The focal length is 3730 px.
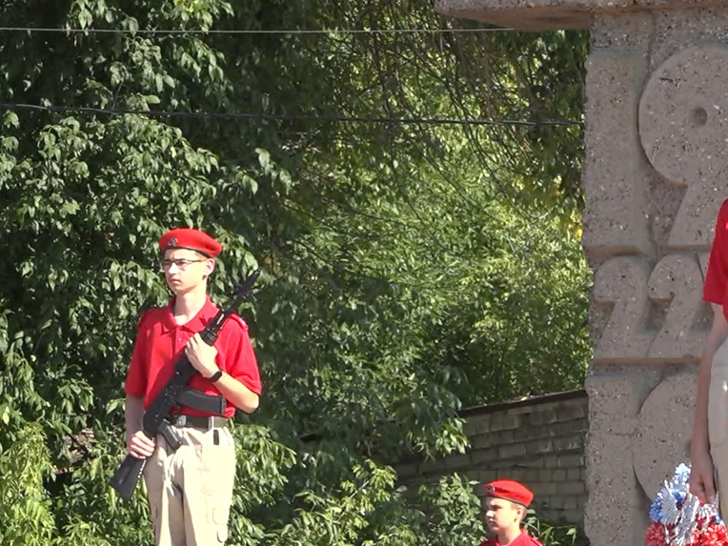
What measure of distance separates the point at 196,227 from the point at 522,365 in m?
20.1

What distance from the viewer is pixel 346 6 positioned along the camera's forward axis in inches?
1135

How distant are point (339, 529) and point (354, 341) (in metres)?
2.05

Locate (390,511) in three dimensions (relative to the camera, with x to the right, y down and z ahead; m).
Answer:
(0.20, 1.85, 28.94)

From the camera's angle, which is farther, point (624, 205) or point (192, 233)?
point (192, 233)

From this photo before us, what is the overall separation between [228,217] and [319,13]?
99.1 inches

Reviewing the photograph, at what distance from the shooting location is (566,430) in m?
39.9

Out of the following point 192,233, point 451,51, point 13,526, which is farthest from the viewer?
point 451,51

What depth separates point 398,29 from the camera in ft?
94.8

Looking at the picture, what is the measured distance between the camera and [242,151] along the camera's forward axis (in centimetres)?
2678

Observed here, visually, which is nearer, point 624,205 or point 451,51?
point 624,205

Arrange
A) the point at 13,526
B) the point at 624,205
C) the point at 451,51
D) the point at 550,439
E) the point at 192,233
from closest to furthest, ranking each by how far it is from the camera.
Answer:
1. the point at 624,205
2. the point at 192,233
3. the point at 13,526
4. the point at 451,51
5. the point at 550,439

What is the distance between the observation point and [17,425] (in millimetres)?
24837

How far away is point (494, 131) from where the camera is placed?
29.7 metres

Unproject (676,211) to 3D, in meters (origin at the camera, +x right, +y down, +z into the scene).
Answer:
(0.88, -0.18, 10.57)

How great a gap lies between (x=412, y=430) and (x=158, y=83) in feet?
19.1

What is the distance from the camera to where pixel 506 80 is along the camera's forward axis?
96.2 feet

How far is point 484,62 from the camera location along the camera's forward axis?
2887 centimetres

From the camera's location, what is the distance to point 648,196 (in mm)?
10641

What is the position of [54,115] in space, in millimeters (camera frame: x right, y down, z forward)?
(-2074, -1055, 25054)

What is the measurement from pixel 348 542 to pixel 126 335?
12.0 feet

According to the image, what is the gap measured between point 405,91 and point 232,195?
513 cm

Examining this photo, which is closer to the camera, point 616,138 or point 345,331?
point 616,138
